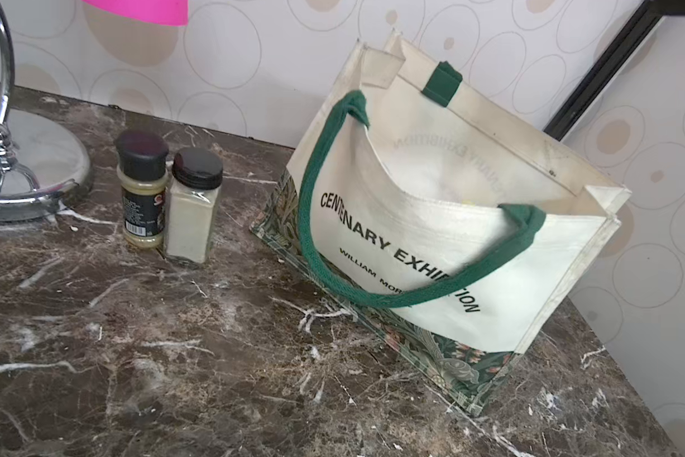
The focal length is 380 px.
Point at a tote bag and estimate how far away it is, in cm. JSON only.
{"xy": [445, 218], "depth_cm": 26.5}
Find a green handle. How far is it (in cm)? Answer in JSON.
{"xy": [527, 216], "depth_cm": 26.1}
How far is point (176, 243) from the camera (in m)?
0.371
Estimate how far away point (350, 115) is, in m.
0.277
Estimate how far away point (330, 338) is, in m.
0.409
